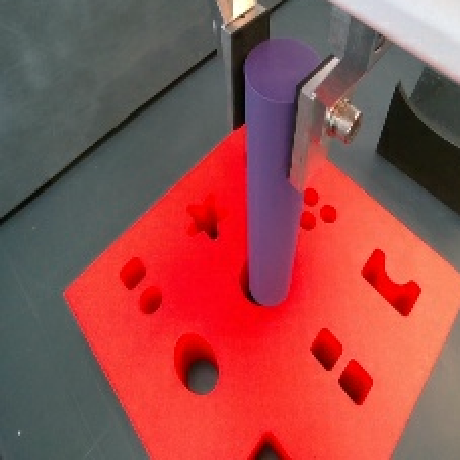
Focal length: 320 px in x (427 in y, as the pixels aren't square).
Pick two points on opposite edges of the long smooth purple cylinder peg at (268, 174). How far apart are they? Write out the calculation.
True size ~ 14.9 cm
Opposite edges: (253, 299), (285, 40)
Size in the image = sqrt((285 - 253)**2 + (299 - 40)**2) = 261 px
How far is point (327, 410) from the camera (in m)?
0.207
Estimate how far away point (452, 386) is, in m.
0.255
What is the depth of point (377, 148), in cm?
37.0
